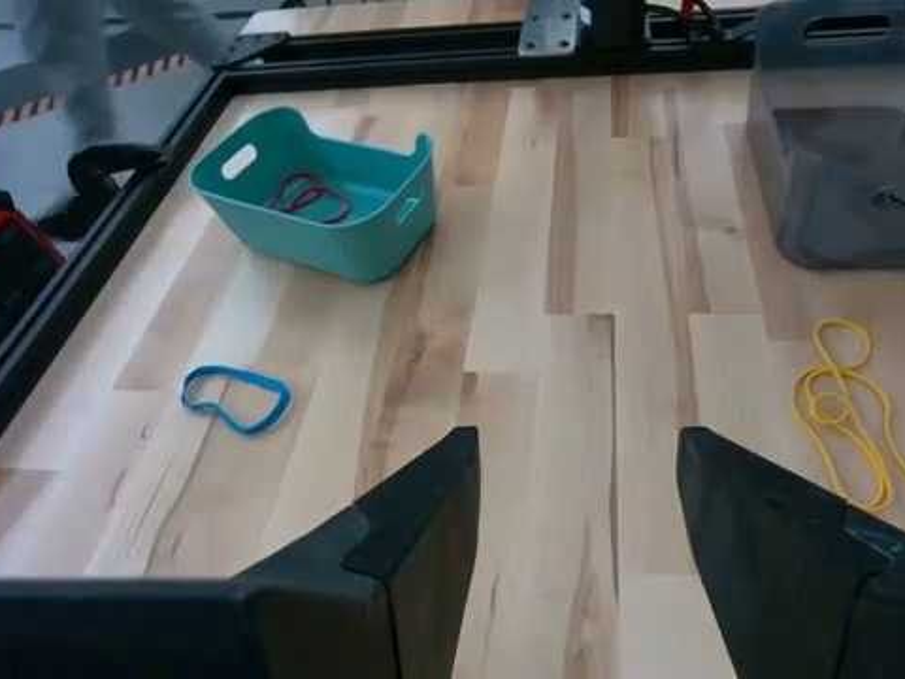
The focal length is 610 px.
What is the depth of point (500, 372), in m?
0.352
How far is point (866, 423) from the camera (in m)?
0.311
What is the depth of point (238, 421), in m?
0.348
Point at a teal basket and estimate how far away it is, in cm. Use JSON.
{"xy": [359, 248], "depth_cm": 37.3}
